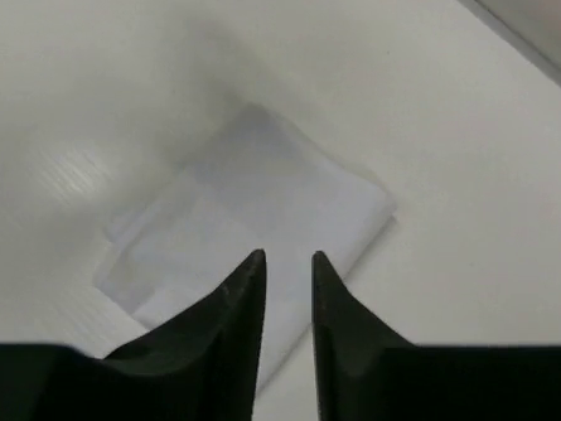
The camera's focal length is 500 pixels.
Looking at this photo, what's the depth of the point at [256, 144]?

approximately 43.0 centimeters

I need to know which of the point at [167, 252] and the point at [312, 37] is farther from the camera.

the point at [312, 37]

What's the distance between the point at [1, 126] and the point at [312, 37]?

approximately 28.3 centimeters

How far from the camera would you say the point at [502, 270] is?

approximately 41.4 centimeters

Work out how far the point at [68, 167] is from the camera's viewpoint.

approximately 41.3 centimeters

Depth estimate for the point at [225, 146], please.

approximately 42.8 centimeters

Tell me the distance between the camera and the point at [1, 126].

approximately 42.0 centimeters

